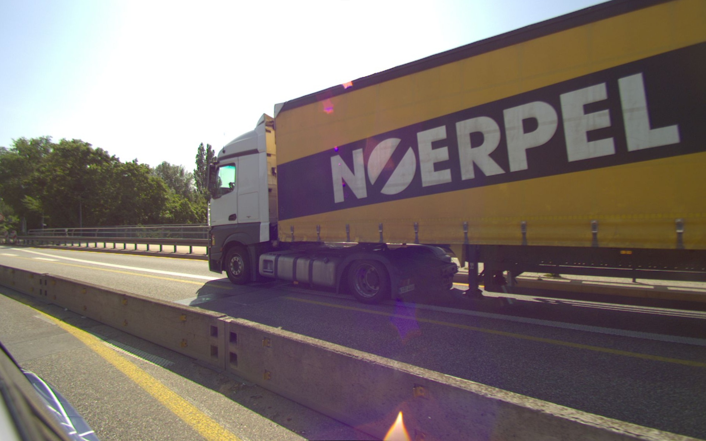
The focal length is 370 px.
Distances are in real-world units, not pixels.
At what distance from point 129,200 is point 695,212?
37.5m

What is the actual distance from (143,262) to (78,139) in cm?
3253

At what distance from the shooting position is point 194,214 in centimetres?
3730

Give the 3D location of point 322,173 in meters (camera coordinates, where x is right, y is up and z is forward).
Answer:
(-0.54, 0.96, 7.96)

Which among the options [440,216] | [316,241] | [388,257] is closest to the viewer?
[440,216]

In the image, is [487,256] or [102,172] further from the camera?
[102,172]

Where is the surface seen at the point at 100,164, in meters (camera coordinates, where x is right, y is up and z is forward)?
(-24.63, 5.33, 36.50)

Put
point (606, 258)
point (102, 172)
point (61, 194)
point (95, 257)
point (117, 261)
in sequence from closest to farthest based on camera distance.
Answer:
1. point (606, 258)
2. point (117, 261)
3. point (95, 257)
4. point (102, 172)
5. point (61, 194)

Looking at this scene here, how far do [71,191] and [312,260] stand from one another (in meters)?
38.4

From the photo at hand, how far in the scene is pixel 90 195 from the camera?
33501 mm

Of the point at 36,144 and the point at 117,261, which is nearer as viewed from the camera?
the point at 117,261

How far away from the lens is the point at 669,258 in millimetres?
4292

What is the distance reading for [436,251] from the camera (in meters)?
7.24

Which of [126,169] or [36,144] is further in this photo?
[36,144]

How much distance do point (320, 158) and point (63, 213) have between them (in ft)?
145

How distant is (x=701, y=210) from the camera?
3872 mm

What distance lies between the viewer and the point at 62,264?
13680 mm

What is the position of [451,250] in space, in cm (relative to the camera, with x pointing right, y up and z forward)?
(210, -61, 739)

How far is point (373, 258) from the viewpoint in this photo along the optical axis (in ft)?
21.2

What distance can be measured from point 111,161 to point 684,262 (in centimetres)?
4057

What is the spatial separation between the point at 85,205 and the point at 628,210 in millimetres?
45530

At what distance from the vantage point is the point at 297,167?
739 centimetres

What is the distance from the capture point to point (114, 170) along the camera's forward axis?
3568 cm
